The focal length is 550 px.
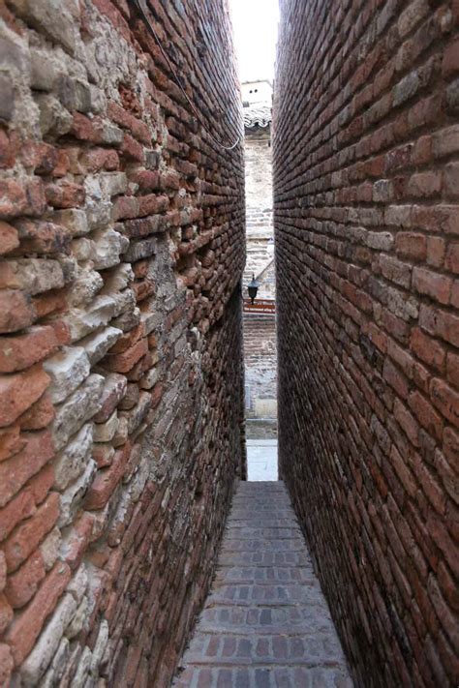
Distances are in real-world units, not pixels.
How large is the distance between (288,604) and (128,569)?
220 centimetres

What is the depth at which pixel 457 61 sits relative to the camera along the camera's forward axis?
1.41 m

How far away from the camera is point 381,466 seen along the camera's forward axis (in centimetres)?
223

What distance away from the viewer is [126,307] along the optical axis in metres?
1.96

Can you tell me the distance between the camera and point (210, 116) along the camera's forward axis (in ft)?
13.7

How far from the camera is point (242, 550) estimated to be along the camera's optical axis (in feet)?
15.7

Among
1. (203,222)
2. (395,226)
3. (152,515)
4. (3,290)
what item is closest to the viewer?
(3,290)

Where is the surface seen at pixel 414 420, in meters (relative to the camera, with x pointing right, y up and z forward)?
(0.61, -0.25, 1.80)

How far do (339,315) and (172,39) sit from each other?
165 centimetres

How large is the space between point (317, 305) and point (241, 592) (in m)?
2.14

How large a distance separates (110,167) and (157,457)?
4.03 feet

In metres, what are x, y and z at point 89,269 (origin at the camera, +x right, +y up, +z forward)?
(-0.42, 0.22, 1.62)

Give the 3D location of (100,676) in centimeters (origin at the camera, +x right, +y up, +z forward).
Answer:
(-40, -102, 168)

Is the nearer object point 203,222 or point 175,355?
point 175,355

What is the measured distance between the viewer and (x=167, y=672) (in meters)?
2.62

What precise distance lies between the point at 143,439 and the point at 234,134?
5.00 meters

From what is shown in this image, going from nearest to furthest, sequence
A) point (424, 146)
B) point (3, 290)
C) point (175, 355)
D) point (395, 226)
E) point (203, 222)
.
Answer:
point (3, 290) < point (424, 146) < point (395, 226) < point (175, 355) < point (203, 222)

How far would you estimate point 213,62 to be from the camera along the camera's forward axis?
4.39m

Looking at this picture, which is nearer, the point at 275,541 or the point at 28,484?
the point at 28,484

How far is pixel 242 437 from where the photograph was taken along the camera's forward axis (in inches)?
303

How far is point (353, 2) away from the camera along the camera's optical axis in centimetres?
245

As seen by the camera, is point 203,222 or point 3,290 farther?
point 203,222

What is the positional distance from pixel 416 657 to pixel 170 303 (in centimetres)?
179
